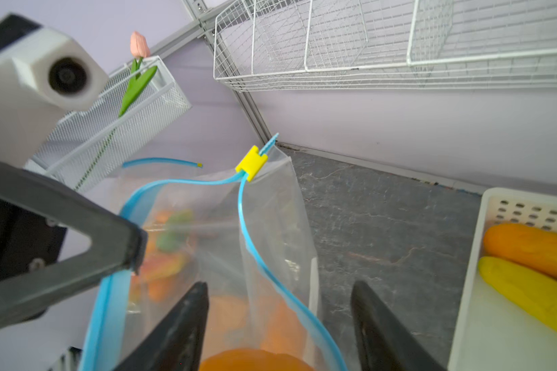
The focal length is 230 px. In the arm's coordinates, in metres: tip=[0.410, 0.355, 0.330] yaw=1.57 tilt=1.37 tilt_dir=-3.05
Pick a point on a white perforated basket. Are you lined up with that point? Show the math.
White perforated basket: at (503, 342)
Going straight down, the gripper lands: below the picture
Error right in the picture ≈ 0.154 m
Error up in the picture ≈ 0.044 m
Picture right, in the arm's axes = (cos(yaw), sin(yaw)) = (cos(1.57), sin(1.57)) = (0.001, 1.000)
Picture up, in the arm's axes = (-sin(yaw), cos(yaw)) = (-1.000, 0.001)
Move = error right * picture right + error up * picture up = 0.154 * (0.001, 1.000) + 0.044 * (-1.000, 0.001) = (-0.044, 0.154) m
New position = tip + move = (0.410, 0.355) + (-0.044, 0.154) = (0.366, 0.509) m
Distance to move = sqrt((-0.044)^2 + 0.154^2) = 0.160 m
Lined up (within 0.02 m)? 0.160 >= 0.02, so no
